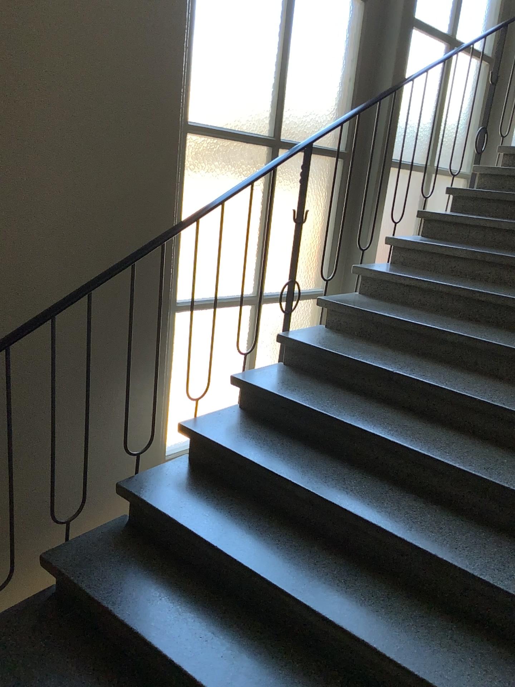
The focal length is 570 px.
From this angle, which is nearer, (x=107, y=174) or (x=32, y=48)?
(x=32, y=48)

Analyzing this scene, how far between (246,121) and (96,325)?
139 cm

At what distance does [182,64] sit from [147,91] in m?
0.23

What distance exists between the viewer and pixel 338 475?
2152 millimetres

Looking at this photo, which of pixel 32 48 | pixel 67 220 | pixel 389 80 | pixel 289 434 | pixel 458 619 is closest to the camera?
pixel 458 619

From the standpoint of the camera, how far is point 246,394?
2.58m

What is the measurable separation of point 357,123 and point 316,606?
7.69 feet

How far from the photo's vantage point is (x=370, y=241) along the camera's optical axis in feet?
12.3

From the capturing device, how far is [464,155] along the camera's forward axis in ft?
13.2

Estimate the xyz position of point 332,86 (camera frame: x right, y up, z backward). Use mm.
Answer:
(451, 1481, -3379)

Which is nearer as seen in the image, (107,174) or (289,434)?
(107,174)

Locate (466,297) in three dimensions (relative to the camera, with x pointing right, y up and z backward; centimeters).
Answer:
(105, 19, -285)

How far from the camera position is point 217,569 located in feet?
6.36

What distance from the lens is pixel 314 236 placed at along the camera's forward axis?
3.51 meters

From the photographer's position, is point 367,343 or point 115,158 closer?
point 115,158

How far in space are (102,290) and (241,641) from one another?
141 centimetres

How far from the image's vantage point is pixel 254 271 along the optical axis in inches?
104

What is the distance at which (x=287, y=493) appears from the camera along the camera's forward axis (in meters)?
2.10

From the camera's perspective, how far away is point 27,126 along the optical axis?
198cm

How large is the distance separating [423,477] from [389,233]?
178 cm

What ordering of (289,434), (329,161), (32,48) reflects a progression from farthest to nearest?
(329,161), (289,434), (32,48)

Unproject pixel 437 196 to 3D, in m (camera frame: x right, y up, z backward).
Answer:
(1.20, 0.93, -3.79)

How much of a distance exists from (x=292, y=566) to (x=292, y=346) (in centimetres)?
116
